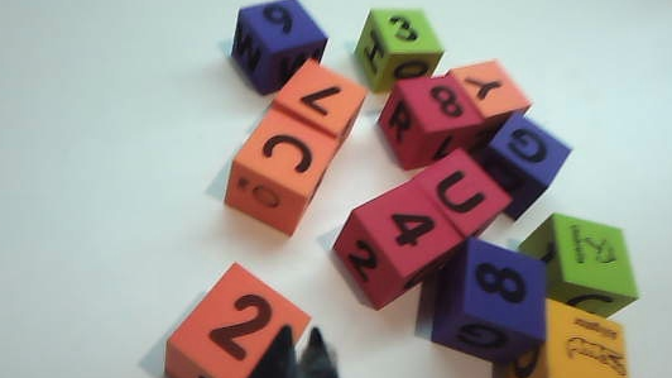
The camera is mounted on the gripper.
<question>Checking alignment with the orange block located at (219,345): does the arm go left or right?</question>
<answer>Left, I think.</answer>
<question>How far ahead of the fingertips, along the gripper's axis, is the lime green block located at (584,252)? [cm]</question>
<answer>The lime green block located at (584,252): 22.0 centimeters.</answer>
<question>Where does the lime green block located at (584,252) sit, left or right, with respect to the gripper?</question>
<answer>The lime green block located at (584,252)? right.</answer>
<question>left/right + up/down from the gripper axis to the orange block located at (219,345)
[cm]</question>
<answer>The alignment correction needed for the orange block located at (219,345) in the gripper's frame is 5.6 centimeters to the left and 14.7 centimeters down.</answer>
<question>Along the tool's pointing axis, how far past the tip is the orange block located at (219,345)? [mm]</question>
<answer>122 millimeters ahead.</answer>
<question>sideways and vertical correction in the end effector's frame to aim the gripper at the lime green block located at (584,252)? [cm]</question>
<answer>You'd move 15.5 centimeters to the right and 17.5 centimeters down.</answer>
